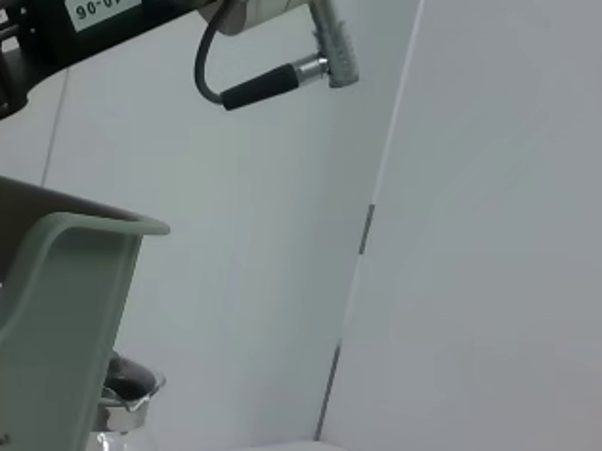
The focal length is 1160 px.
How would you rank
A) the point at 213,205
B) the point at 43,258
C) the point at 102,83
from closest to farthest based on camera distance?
the point at 43,258 < the point at 102,83 < the point at 213,205

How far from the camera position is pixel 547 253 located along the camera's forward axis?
922 millimetres

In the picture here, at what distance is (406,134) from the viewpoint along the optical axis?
979 millimetres

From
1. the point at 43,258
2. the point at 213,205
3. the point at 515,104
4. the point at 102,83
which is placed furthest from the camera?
the point at 515,104

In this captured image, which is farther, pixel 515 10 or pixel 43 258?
pixel 515 10

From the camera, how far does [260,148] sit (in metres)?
0.83

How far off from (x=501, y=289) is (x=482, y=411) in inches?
3.83

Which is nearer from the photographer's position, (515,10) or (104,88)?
(104,88)

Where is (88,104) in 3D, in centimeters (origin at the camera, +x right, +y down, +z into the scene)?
(-12.4, -7.1, 67.4)

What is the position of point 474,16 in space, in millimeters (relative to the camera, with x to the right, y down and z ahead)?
(139, -169, 956)

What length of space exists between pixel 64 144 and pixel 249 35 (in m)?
0.18

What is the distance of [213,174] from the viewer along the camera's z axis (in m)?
0.79

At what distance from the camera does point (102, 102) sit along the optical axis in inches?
26.90

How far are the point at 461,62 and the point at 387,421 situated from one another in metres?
0.30

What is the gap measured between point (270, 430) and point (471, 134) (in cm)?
28.7

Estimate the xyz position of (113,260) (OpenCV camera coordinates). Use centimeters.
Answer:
(-5.4, 1.0, 33.5)

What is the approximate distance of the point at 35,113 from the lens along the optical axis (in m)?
0.64

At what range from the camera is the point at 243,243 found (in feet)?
2.77

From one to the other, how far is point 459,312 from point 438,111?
164mm

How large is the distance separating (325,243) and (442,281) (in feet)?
0.33

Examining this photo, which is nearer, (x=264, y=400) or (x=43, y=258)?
(x=43, y=258)

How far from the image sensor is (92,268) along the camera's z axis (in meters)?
0.33

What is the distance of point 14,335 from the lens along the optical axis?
11.87 inches
